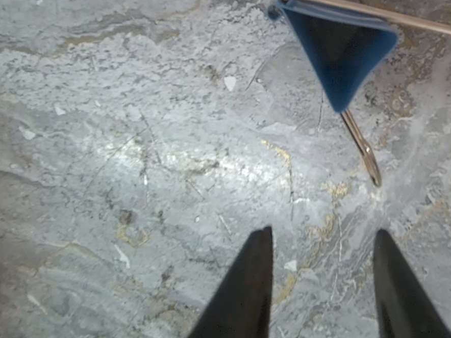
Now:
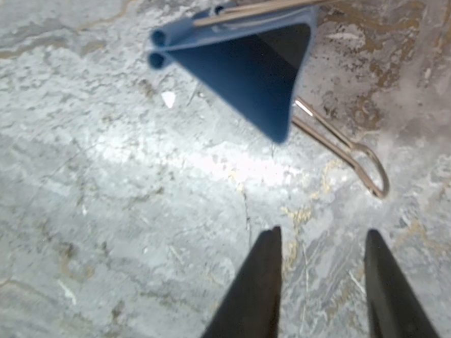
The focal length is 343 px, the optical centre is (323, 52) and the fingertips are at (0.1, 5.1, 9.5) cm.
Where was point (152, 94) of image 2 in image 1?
[215, 78]
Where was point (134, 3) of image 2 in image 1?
out of view
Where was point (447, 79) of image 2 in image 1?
out of view
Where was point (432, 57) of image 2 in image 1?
out of view
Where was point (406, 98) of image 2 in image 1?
[436, 89]
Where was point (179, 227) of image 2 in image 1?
[229, 198]
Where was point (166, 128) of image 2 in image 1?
[226, 108]
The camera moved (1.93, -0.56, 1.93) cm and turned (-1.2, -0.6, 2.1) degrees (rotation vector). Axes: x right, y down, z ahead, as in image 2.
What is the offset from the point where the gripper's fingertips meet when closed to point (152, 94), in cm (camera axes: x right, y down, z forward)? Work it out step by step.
In image 1: (215, 78)
Lens distortion: small
Corrected for the turn = (215, 78) rotated by (1.2, 0.6, -2.1) degrees = (220, 75)
Parallax in x = 220 − 152 = 68 px
Pixels from centre = 220 − 323 = -103 px
Depth = (focal length × move right − pixels from centre × move ahead) / parallax = (343 × 1.93 − (-103) × 1.93) / 68 = (661.99 − (-198.79)) / 68 = 860.78 / 68 = 12.7 cm
Right of the camera ≈ -6.3 cm
Down from the camera ≈ 1.4 cm
From the fingertips = (right, down, depth) − fingertips = (-6.3, 1.4, 12.7) − (0.1, 5.1, 9.5) = (-6.4, -3.7, 3.2) cm
Between the fingers? no
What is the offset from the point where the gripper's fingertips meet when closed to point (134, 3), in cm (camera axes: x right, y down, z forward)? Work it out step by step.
In image 1: out of view, so can't triangulate
Depth by eye ≈ 11.7 cm
Right of the camera = (x − centre x) × depth / focal length = (134 − 323) × 11.7 / 343 = -6.4 cm
Down from the camera = (y − centre y) × depth / focal length = (3 − 52) × 11.7 / 343 = -1.7 cm
From the fingertips = (right, down, depth) − fingertips = (-6.4, -1.7, 11.7) − (0.1, 5.1, 9.5) = (-6.5, -6.8, 2.2) cm
Between the fingers? no
